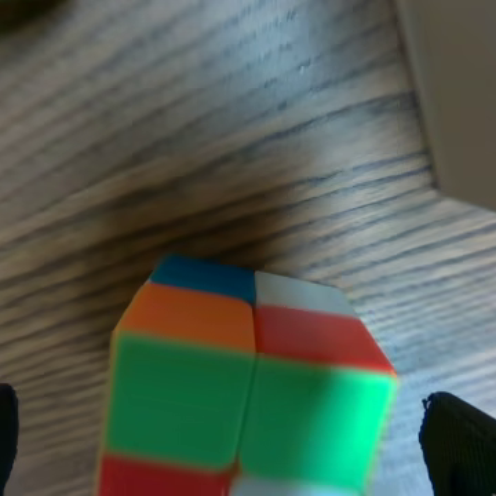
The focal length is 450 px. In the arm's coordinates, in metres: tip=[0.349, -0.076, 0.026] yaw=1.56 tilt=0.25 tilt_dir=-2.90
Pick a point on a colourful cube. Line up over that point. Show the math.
Colourful cube: at (255, 383)
Going straight down, the gripper lands at: (217, 407)
Error right in the picture: about 0.008 m
Error up in the picture: about 0.015 m
Picture right, in the arm's axes = (cos(yaw), sin(yaw)) = (cos(1.56), sin(1.56)) = (0.011, 1.000)
Picture up, in the arm's axes = (-sin(yaw), cos(yaw)) = (-1.000, 0.011)
Move = error right * picture right + error up * picture up = 0.008 * (0.011, 1.000) + 0.015 * (-1.000, 0.011) = (-0.015, 0.008) m
Goal = tip + move = (0.349, -0.076) + (-0.015, 0.008) = (0.334, -0.068) m
Distance to move = sqrt((-0.015)^2 + 0.008^2) = 0.017 m
Lined up to begin with (within 0.02 m)? 0.017 < 0.02, so yes
